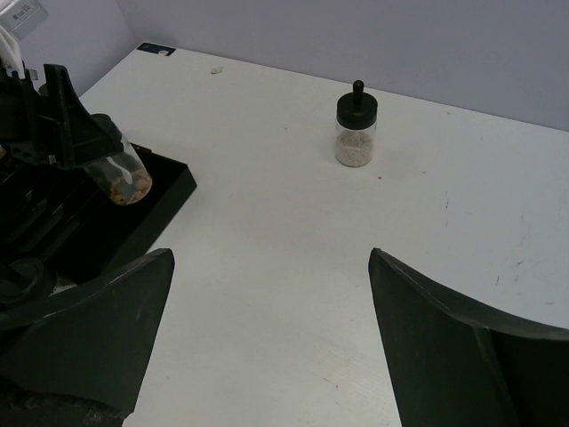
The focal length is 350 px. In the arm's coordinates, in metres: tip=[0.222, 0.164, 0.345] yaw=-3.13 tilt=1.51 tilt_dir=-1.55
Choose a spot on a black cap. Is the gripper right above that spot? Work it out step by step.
Black cap: pixel (356, 106)
Going straight down, the gripper lands at: (312, 392)
Error right in the picture ≈ 0.085 m
Error up in the picture ≈ 0.366 m
Picture right, in the arm's axes = (cos(yaw), sin(yaw)) = (cos(-3.13), sin(-3.13)) = (-1.000, -0.012)
Picture up, in the arm's axes = (-sin(yaw), cos(yaw)) = (0.012, -1.000)
Move = error right × picture right + error up × picture up = 0.085 × (-1.000, -0.012) + 0.366 × (0.012, -1.000) = (-0.081, -0.367) m
New position = tip + move = (0.222, 0.164) + (-0.081, -0.367) = (0.141, -0.203) m
Distance to move = √((-0.081)² + (-0.367)²) = 0.376 m
Lined up (within 0.02 m)? 0.376 ≥ 0.02, so no
